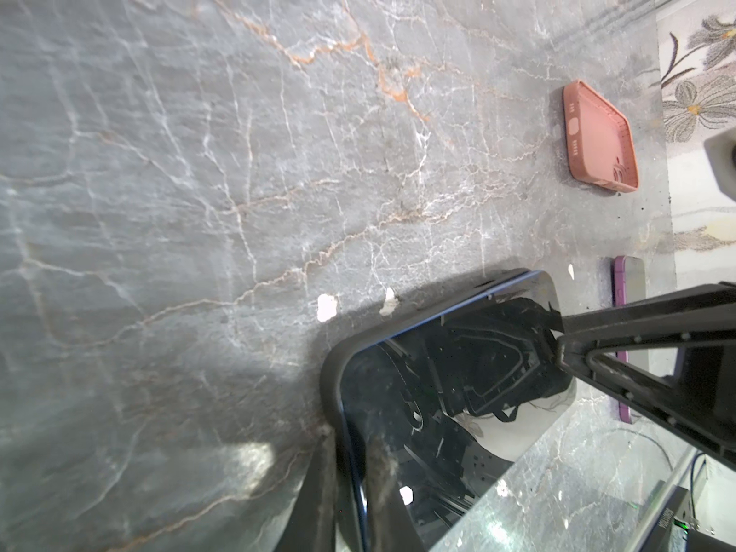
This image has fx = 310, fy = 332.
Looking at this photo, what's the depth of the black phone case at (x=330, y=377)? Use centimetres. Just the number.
10.0

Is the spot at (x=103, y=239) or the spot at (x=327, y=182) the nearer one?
spot at (x=103, y=239)

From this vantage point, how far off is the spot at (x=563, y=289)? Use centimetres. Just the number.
23.6

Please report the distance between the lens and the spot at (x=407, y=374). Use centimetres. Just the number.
11.3

